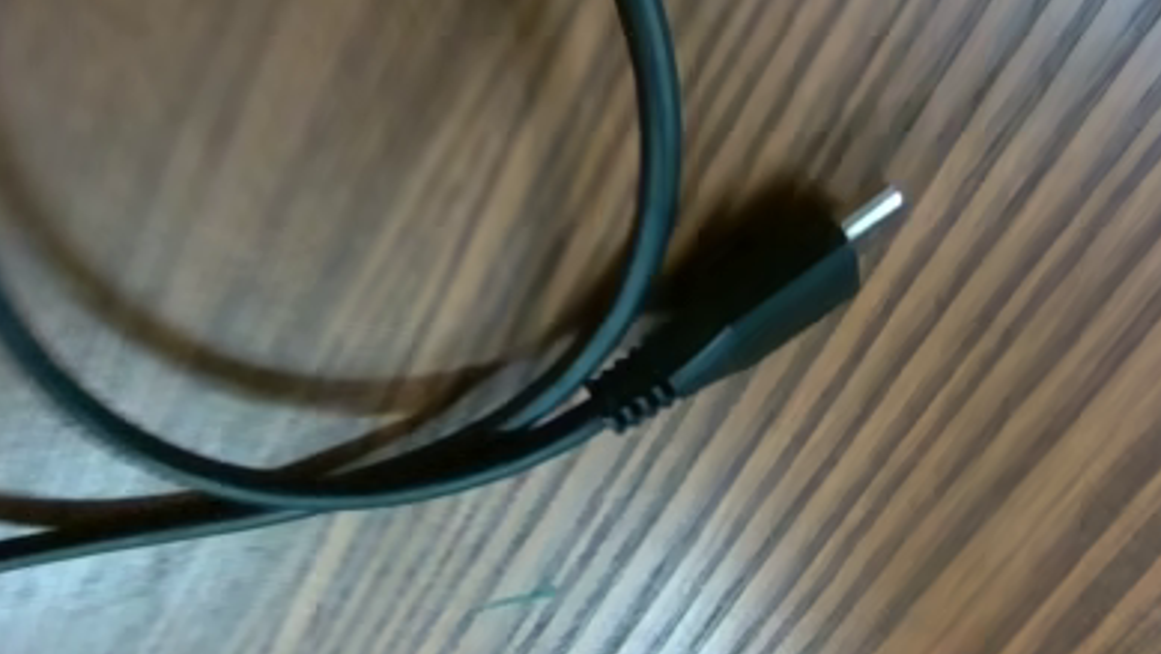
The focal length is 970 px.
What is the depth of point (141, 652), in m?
0.182
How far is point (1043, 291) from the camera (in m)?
0.154
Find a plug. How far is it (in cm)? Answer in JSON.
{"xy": [777, 276], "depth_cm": 14.3}
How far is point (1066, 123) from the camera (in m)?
0.142
